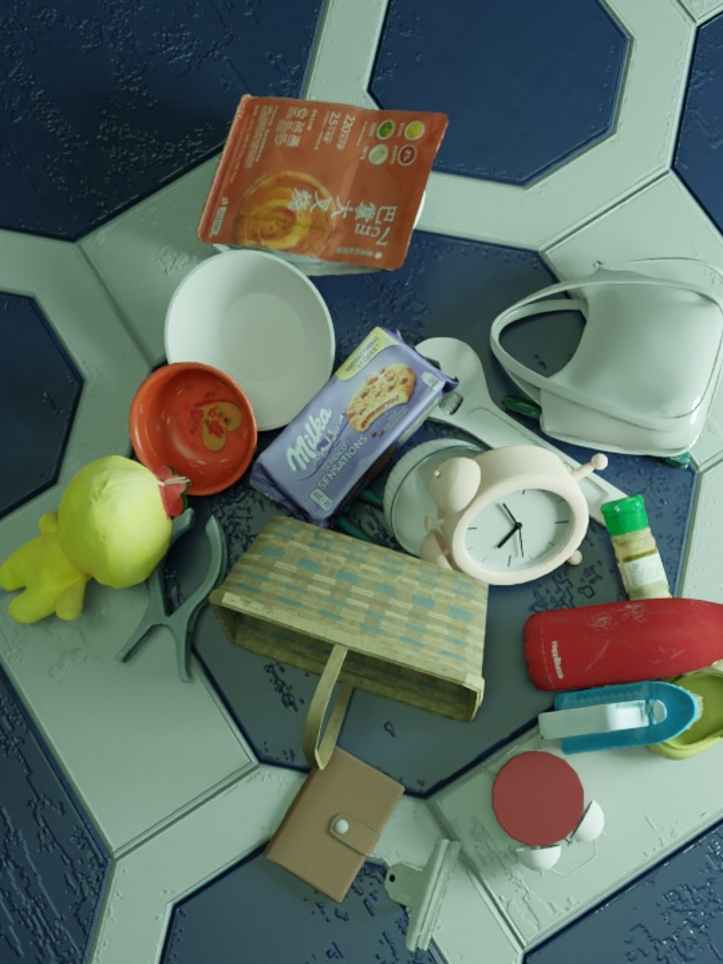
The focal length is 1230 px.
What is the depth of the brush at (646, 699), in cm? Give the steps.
Edges: (540, 726), (700, 707)
Actual size across the view ≈ 14.4 cm
Size in the image = sqrt((700 - 540)^2 + (726 - 707)^2) = 161 px
Depth = focal length * actual size / size in the image = 1230 * 14.4 / 161 = 110.0 cm
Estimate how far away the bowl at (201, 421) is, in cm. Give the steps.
Edges: (193, 362), (193, 496)
Actual size across the view ≈ 13.0 cm
Size in the image = 496 - 362 = 134 px
Depth = focal length * actual size / size in the image = 1230 * 13.0 / 134 = 119.3 cm
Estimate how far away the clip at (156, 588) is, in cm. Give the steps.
Edges: (222, 529), (178, 670)
Actual size across the view ≈ 14.2 cm
Size in the image = sqrt((222 - 178)^2 + (670 - 529)^2) = 148 px
Depth = focal length * actual size / size in the image = 1230 * 14.2 / 148 = 118.0 cm
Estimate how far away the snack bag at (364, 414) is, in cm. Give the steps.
Edges: (416, 351), (279, 503)
Actual size across the view ≈ 19.6 cm
Size in the image = sqrt((416 - 279)^2 + (503 - 351)^2) = 205 px
Depth = focal length * actual size / size in the image = 1230 * 19.6 / 205 = 117.6 cm
